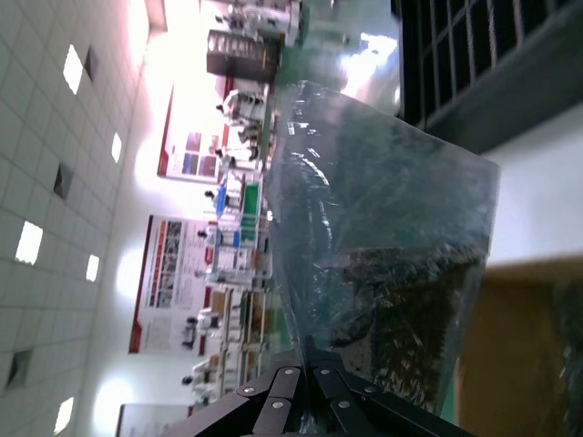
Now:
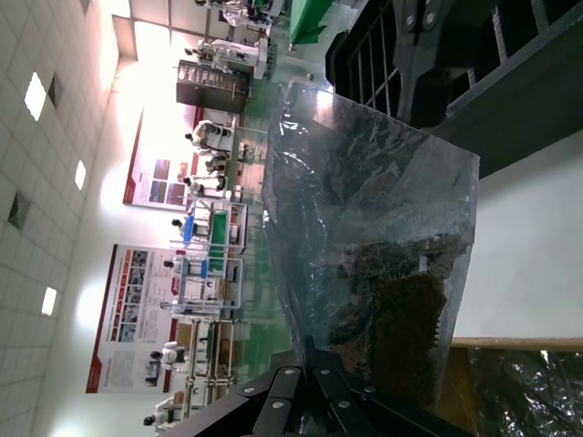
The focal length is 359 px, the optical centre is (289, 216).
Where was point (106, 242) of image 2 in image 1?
[142, 213]
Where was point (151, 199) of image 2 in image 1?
[184, 171]
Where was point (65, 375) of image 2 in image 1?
[109, 336]
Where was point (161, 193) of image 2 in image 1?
[193, 165]
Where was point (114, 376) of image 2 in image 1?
[153, 339]
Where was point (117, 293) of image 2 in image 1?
[154, 262]
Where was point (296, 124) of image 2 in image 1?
moved
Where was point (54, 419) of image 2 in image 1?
[101, 375]
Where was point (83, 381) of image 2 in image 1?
[125, 343]
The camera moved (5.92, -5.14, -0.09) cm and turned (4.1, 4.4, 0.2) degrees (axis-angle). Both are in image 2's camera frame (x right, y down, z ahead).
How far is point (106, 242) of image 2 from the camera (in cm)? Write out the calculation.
Same point in image 1: (142, 213)
Lens distortion: small
With the camera's turn undone = (142, 213) rotated by (-4.1, -4.4, -0.2) degrees = (108, 240)
Shift in x = 108 − 106 = 2 px, too small to triangulate
Depth ≈ 633.5 cm
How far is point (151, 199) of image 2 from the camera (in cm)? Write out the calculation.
Same point in image 1: (184, 171)
Lens distortion: small
With the camera's turn undone = (184, 171) rotated by (-4.1, -4.4, -0.2) degrees = (154, 197)
Shift in x = 154 − 151 = 3 px, too small to triangulate
Depth ≈ 661.0 cm
